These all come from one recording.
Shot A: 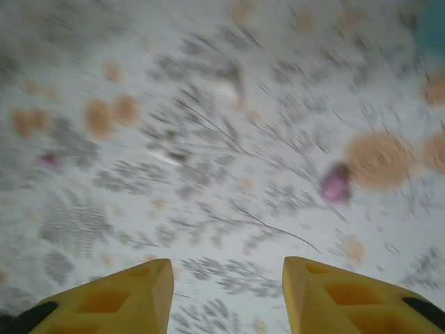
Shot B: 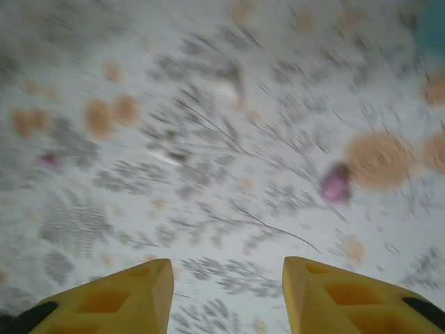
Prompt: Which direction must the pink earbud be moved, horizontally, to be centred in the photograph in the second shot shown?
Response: left

